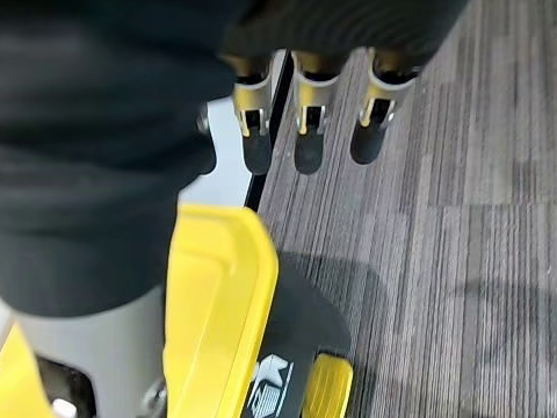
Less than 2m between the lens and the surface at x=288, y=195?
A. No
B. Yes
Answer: B. Yes
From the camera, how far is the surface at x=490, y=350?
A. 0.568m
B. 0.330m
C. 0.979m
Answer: A. 0.568m
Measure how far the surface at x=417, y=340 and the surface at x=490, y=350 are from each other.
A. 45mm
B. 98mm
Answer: B. 98mm
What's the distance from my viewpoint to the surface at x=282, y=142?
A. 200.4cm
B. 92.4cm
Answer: B. 92.4cm
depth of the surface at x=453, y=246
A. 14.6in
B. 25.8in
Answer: B. 25.8in
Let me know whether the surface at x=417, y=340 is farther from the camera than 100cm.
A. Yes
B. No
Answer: B. No
